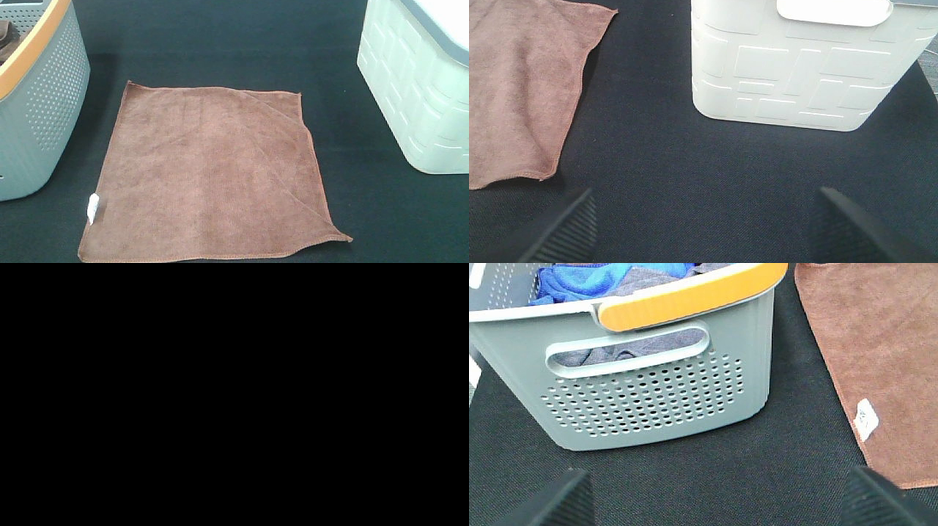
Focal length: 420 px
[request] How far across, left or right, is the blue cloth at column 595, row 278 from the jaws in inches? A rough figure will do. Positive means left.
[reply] 5
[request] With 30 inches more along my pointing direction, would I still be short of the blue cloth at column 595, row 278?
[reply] No
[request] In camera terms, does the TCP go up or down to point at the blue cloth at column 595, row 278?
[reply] up
